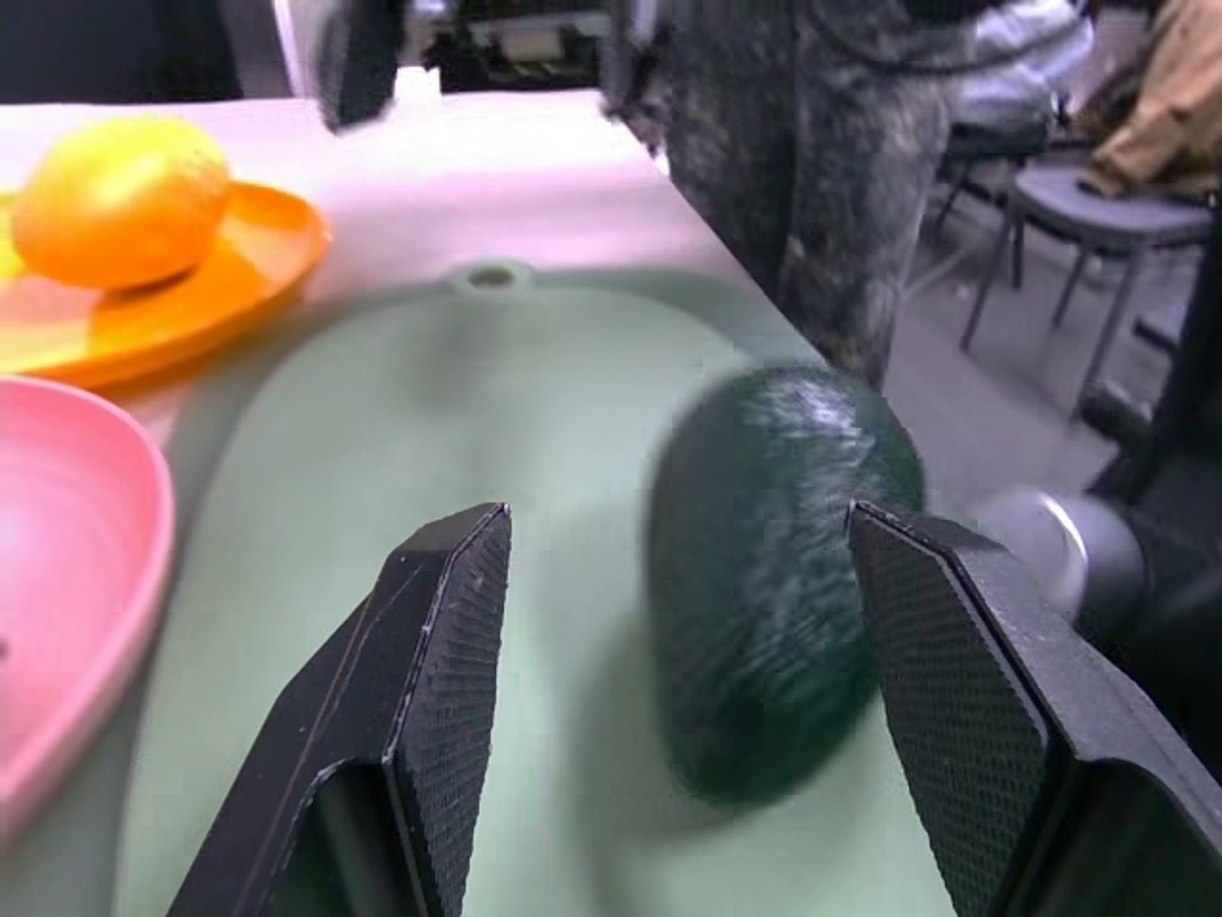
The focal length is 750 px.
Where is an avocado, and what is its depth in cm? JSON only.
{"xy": [776, 574], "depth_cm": 12.8}
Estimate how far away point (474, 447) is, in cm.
22.1
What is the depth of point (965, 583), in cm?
7.4
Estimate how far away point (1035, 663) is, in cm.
6.5
